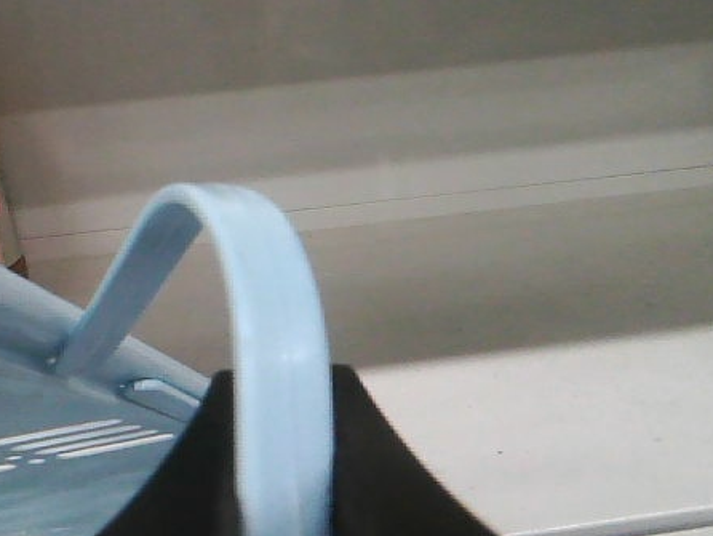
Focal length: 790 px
**Question:** Camera distance of point column 264, row 53?
**Answer:** 59.8 cm

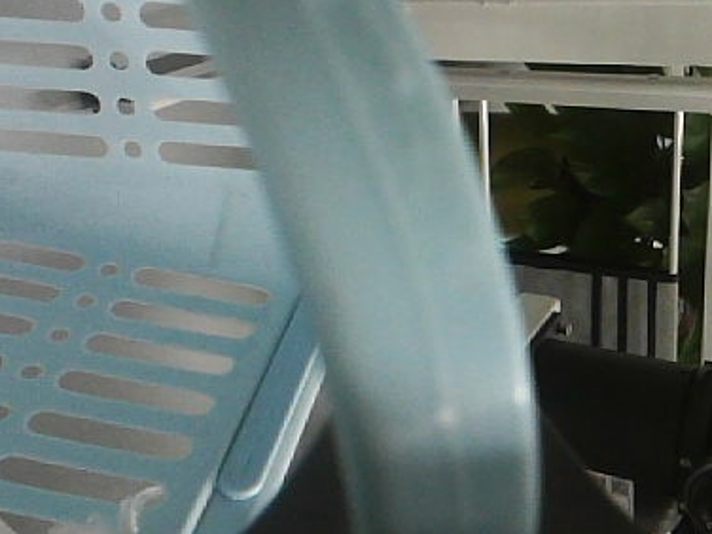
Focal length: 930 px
**Question:** Camera distance of point column 557, row 487?
**Answer:** 8.5 cm

